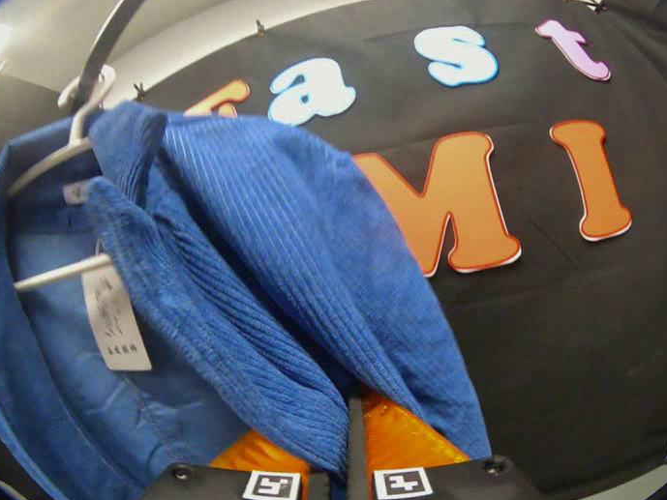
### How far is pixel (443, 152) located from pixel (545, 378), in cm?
roughly 65.6 cm

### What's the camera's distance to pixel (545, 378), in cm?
roughly 55.5 cm

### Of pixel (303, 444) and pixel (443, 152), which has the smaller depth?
pixel (303, 444)

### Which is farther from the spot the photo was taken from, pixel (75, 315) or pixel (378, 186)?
pixel (378, 186)

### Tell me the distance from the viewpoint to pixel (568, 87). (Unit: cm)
roughly 53.2 cm

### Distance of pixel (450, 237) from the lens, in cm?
roughly 64.3 cm

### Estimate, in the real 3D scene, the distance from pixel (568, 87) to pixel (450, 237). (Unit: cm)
roughly 60.0 cm

